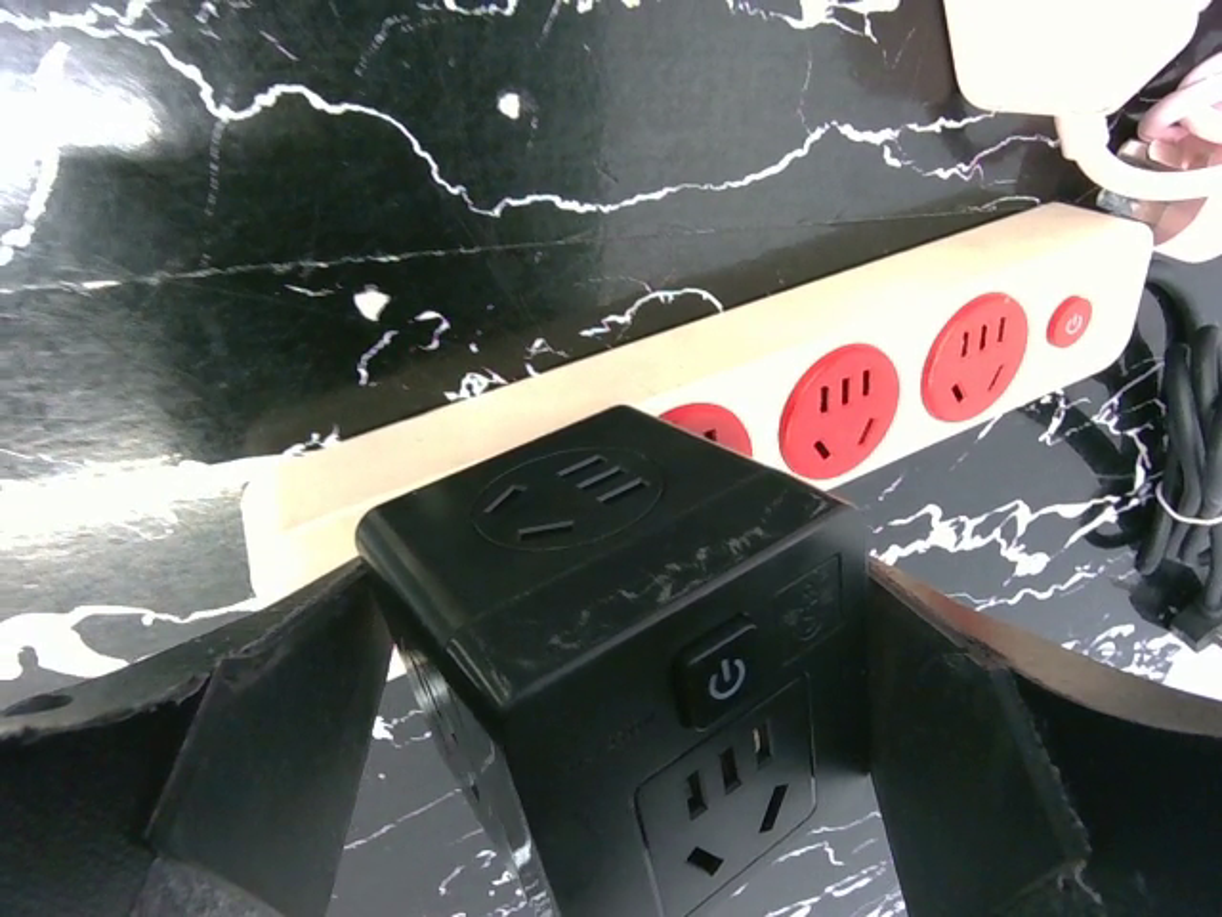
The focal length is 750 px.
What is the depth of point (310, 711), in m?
0.107
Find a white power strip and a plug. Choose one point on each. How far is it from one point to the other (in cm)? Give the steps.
White power strip: at (1066, 266), depth ≈ 20.0 cm
Plug: at (621, 602), depth ≈ 9.8 cm
Gap across the image ≈ 14.0 cm
Depth gap = 20.0 - 9.8 = 10.2 cm
Total distance = sqrt(gap across the image^2 + depth gap^2) = sqrt(14.0^2 + 10.2^2) = 17.3 cm
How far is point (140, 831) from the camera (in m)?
0.069
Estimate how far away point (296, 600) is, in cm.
11.2
